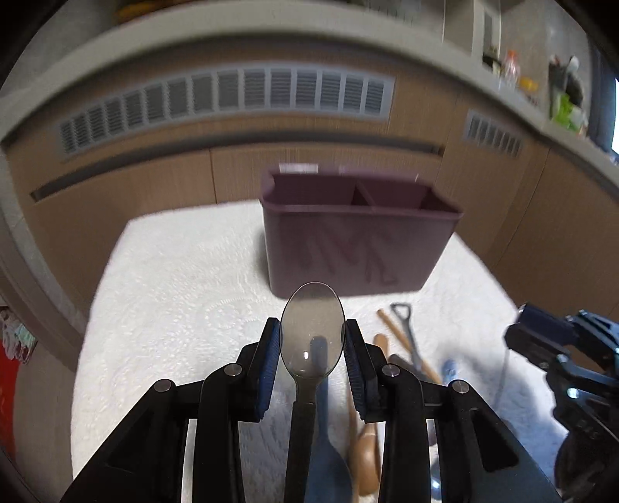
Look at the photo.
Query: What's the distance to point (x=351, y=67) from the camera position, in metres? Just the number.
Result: 0.266
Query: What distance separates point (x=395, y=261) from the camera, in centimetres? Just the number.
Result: 21.3
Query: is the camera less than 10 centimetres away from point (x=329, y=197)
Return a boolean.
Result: false
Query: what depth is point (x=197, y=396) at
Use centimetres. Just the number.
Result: 6.7
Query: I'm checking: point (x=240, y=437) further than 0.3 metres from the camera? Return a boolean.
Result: false
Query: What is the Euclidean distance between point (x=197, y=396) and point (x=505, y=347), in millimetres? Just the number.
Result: 303
